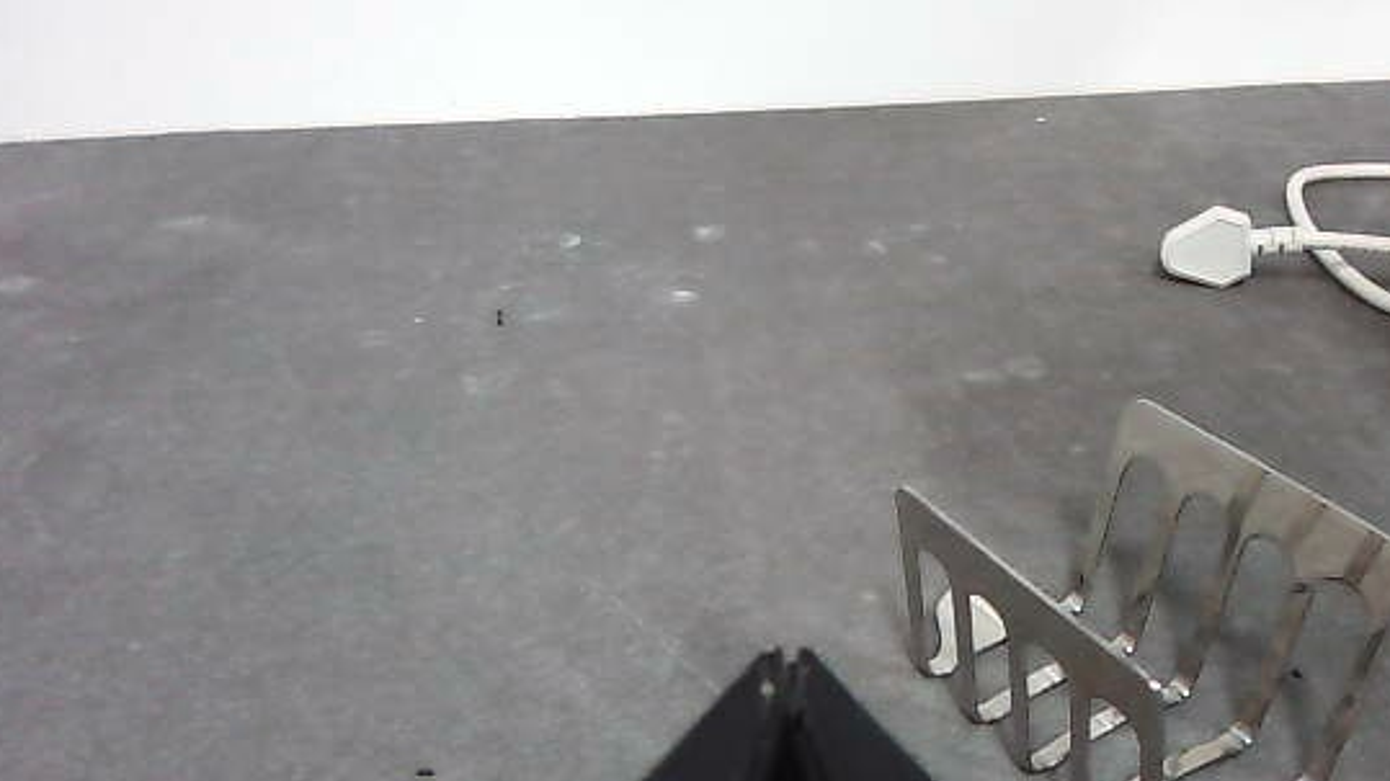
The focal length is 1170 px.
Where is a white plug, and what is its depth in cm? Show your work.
Pixel: (1210, 243)
Edges: (1208, 210), (1208, 287)
Size in pixels = 287 - 210 = 77 px
Real size: about 3.3 cm
Depth = focal length * real size / size in pixels = 1170 * 3.3 / 77 = 50.1 cm
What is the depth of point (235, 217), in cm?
57.1
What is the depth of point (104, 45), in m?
0.654
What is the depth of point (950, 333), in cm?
46.9
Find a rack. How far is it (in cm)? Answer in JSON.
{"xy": [1154, 637], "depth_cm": 31.7}
